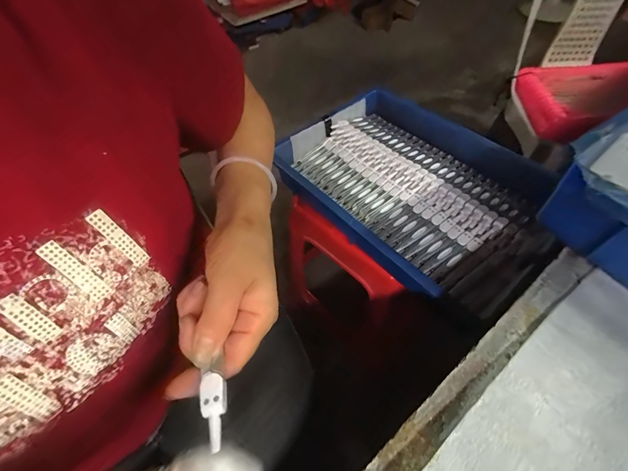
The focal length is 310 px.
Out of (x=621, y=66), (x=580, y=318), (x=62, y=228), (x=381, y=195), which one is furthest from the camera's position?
(x=621, y=66)

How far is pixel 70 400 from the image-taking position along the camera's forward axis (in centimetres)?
19.1

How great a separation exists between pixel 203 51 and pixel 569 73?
1008mm

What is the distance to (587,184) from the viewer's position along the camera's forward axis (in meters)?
0.222

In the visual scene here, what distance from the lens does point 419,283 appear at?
367 millimetres

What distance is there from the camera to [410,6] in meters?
2.066

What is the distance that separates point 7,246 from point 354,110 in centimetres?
58.7

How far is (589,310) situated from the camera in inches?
9.55

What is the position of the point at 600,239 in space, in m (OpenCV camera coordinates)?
(0.226, 0.003, 0.241)

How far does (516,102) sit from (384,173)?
0.624 meters

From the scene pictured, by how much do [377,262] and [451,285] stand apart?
10.9 centimetres

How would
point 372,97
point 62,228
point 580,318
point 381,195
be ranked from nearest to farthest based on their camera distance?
1. point 62,228
2. point 580,318
3. point 381,195
4. point 372,97

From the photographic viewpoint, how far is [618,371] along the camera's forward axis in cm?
21.6

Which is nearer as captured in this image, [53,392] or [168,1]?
[53,392]

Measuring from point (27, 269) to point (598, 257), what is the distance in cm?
40.0

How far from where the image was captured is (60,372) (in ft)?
0.597

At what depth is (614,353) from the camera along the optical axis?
0.733 feet

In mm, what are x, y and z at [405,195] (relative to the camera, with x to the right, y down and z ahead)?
(148, -64, 494)

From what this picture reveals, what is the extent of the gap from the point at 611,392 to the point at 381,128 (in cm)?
51.5

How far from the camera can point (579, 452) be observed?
0.192 metres

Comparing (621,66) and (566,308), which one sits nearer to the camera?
(566,308)

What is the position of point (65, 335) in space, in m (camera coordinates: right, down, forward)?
(-0.143, 0.058, 0.176)

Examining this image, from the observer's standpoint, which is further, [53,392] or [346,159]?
[346,159]
